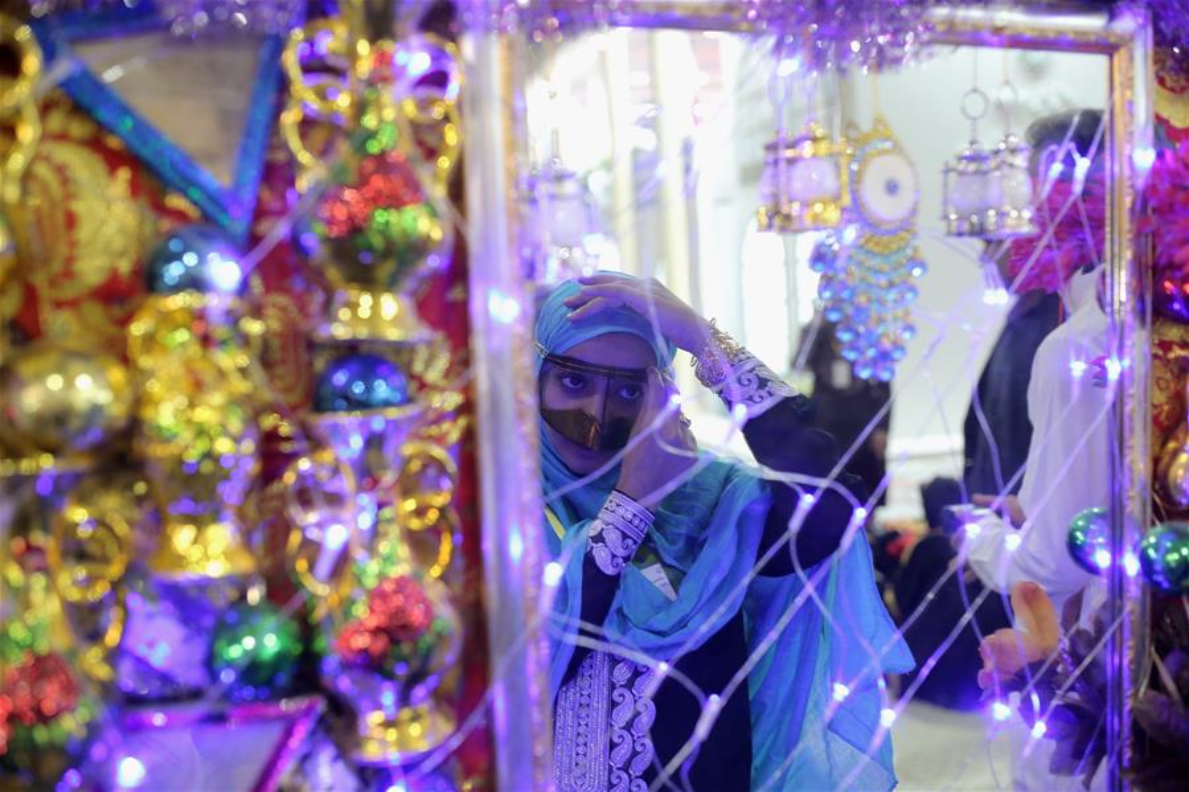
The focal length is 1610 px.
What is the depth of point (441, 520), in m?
1.375
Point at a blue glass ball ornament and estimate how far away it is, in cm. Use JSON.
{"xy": [195, 262], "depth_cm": 125.6}
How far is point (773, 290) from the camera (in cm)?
160.5
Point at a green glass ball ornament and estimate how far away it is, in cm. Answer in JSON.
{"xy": [254, 651], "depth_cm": 129.2}
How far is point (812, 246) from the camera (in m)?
1.554
